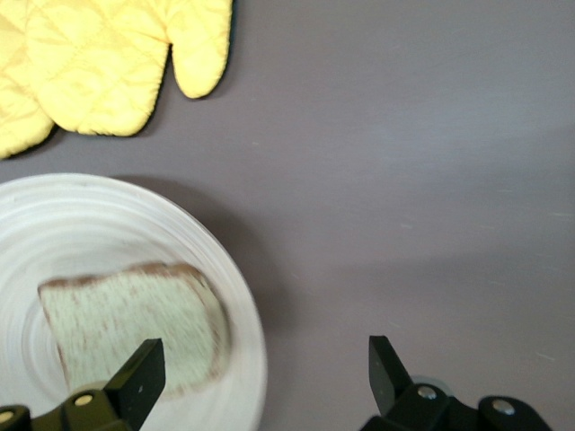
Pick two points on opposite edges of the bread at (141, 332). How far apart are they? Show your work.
Physical span ≈ 13.8 cm
Edge pixels: (58, 347), (225, 318)
Span in the image = √((225 − 58)² + (347 − 318)²) = 169 px
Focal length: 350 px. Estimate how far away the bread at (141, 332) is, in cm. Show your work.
Distance from the camera = focal length × physical span ÷ span in the image = 350 × 13.8 ÷ 169 = 28.6 cm
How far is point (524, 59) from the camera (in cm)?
28.6
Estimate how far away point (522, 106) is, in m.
0.29
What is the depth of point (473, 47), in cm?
28.6
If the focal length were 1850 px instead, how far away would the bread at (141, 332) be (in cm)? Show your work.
Distance from the camera = focal length × physical span ÷ span in the image = 1850 × 13.8 ÷ 169 = 151.1 cm
